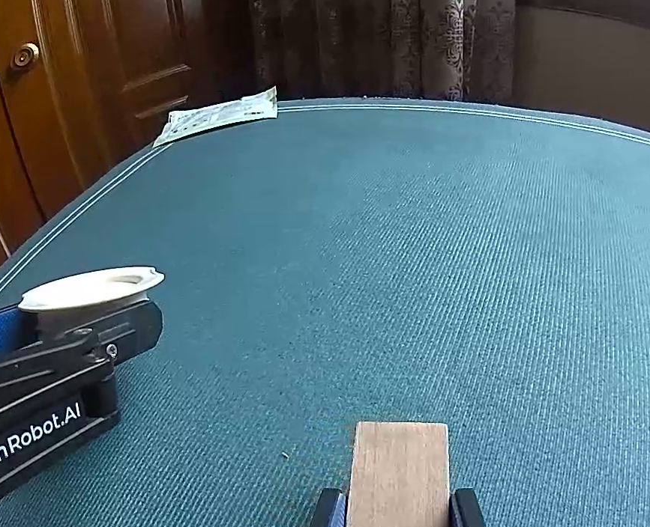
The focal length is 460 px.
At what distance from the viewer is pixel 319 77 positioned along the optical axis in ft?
3.198

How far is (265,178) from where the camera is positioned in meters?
0.360

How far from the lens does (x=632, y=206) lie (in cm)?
26.7

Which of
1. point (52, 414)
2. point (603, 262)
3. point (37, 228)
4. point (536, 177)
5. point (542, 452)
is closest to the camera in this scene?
point (52, 414)

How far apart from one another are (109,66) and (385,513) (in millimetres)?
1184

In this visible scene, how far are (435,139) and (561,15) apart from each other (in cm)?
53.5

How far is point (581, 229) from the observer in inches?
9.77

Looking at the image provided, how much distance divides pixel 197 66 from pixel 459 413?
1174mm

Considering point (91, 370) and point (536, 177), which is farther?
point (536, 177)

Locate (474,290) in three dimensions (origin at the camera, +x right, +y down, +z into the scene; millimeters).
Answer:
(71, 12, 213)

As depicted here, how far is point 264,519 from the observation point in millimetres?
135

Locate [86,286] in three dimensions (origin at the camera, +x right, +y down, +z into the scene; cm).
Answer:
(-10.1, 0.4, 17.9)

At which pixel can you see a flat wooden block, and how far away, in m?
(397, 521), 0.096 m

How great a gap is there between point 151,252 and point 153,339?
14.5cm

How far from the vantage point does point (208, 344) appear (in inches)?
8.32

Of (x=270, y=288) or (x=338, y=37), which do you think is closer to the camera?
(x=270, y=288)

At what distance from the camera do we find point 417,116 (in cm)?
44.2

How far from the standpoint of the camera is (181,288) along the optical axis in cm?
25.6
